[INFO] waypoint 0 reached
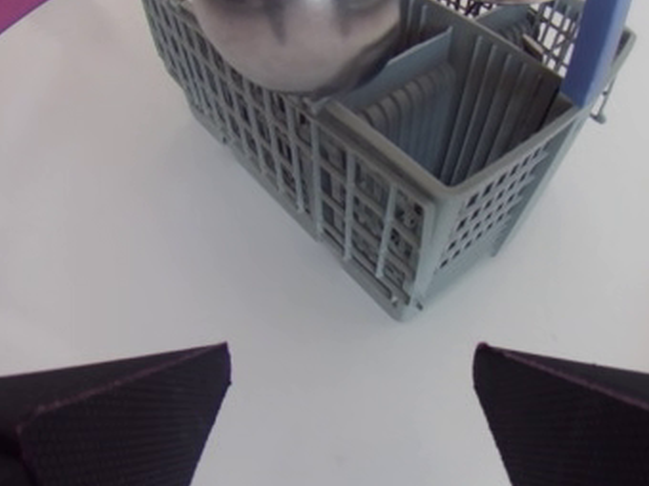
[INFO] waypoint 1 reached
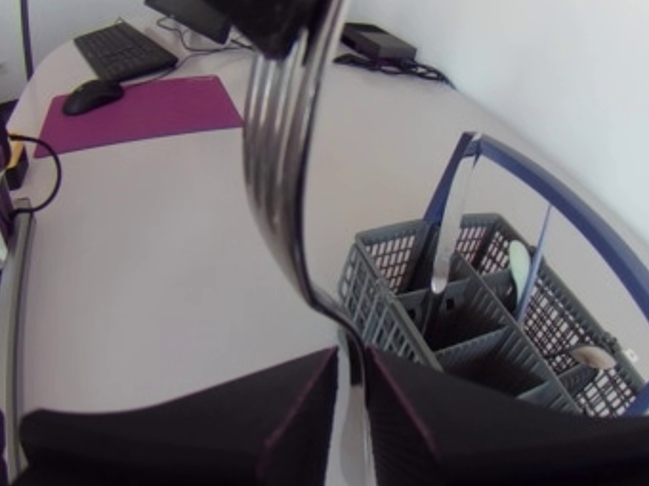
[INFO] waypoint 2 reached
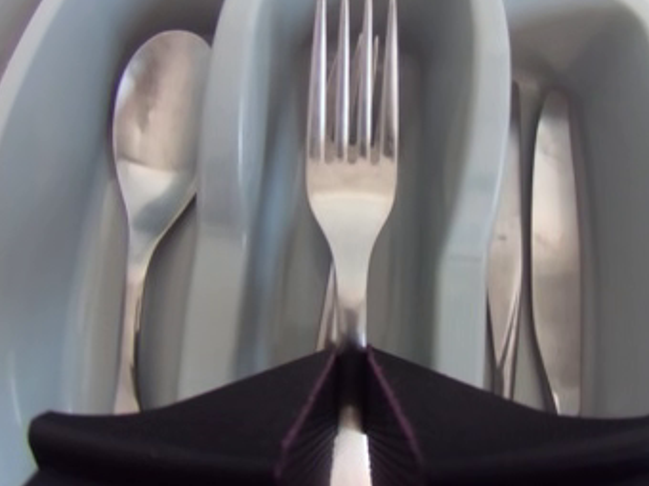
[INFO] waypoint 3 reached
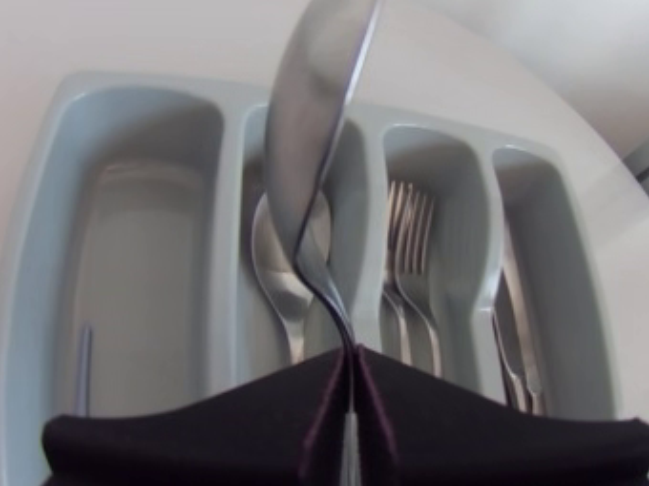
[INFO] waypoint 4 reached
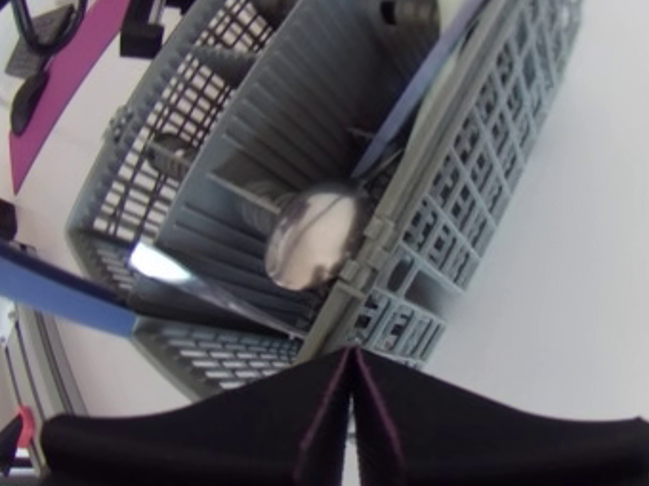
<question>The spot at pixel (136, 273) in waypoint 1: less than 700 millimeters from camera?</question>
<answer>Yes</answer>
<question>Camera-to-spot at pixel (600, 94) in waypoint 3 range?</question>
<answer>Approximately 575 millimeters</answer>
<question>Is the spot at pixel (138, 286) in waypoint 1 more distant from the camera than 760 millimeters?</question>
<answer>No</answer>
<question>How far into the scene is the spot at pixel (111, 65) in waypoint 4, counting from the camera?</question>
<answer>Approximately 487 millimeters</answer>
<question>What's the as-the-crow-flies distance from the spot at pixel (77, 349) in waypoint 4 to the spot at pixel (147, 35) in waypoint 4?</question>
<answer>Approximately 308 millimeters</answer>
